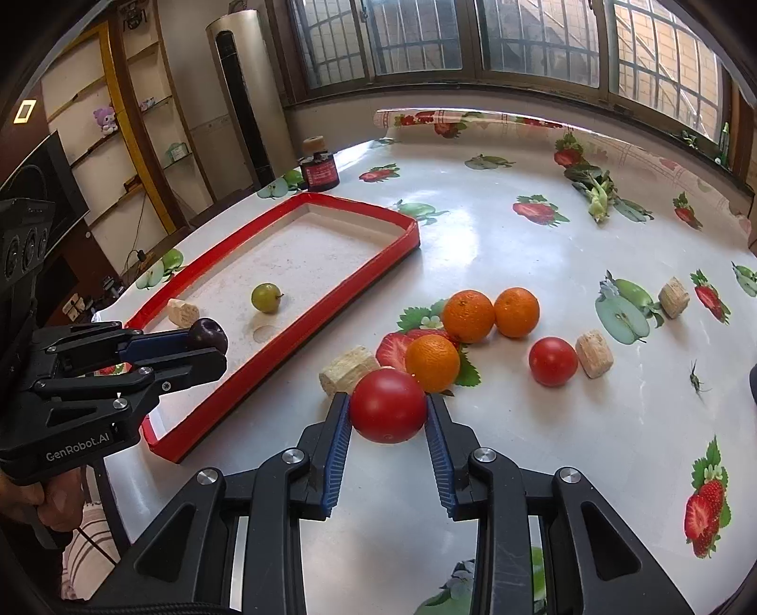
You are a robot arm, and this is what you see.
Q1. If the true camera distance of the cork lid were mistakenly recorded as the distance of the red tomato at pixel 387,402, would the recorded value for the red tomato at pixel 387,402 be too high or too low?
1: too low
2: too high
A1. 2: too high

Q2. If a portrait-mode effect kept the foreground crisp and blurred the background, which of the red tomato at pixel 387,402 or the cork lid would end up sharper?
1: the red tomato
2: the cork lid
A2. 1: the red tomato

